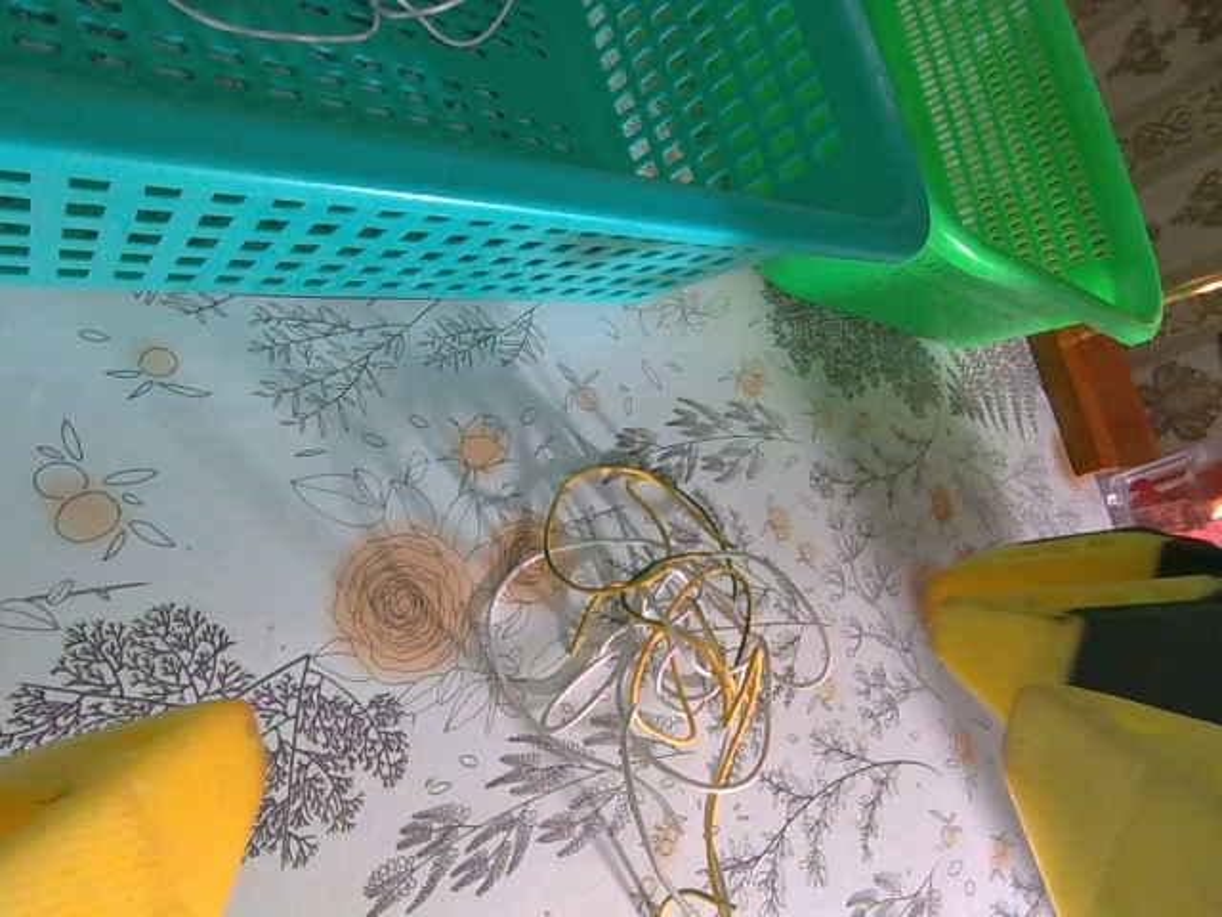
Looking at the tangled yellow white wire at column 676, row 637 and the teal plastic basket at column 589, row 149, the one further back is the teal plastic basket.
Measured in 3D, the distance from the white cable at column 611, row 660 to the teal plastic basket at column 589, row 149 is 19.9 centimeters.
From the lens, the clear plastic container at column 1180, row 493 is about 48.2 centimeters away.
